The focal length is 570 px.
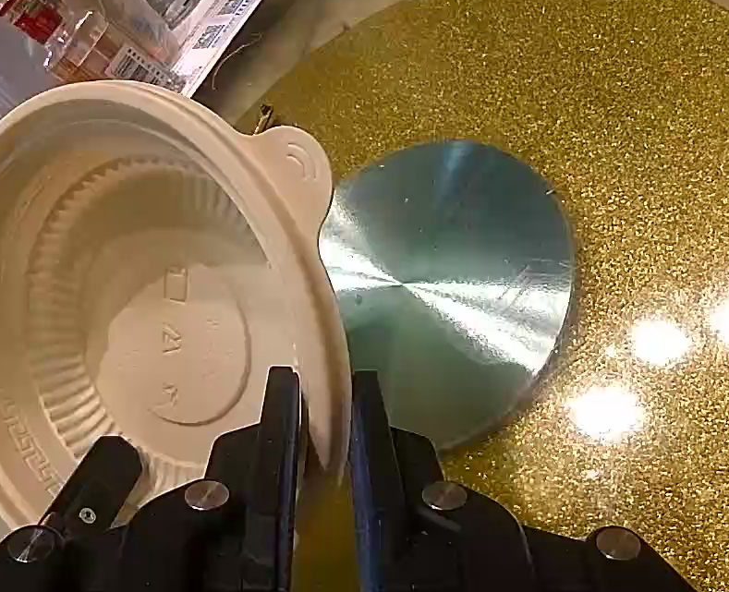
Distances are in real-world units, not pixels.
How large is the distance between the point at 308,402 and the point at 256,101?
0.262m

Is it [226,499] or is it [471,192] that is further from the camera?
[471,192]

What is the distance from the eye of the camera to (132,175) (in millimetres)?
156

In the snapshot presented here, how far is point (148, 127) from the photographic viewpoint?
128mm

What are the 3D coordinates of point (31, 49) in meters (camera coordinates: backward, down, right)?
(-0.300, -0.159, -0.216)

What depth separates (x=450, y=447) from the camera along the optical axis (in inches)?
6.52

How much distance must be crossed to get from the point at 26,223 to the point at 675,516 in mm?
209

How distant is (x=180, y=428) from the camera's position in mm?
172

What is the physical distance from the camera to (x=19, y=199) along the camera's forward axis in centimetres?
15.2

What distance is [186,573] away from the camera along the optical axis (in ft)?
0.217

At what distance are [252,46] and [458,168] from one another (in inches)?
8.85

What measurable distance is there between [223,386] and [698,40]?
0.673ft

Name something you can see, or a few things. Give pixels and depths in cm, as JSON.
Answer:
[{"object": "gold disc", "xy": [696, 166], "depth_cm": 15.6}, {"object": "shiny metal plate", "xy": [455, 286], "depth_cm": 18.4}]

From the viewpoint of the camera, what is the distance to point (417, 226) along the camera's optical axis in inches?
7.94

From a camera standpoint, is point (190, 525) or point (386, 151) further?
point (386, 151)

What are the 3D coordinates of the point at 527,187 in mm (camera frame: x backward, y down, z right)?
(-183, -35, 55)

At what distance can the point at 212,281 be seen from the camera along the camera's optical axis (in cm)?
16.6

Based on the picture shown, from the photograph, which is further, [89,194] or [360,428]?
[89,194]
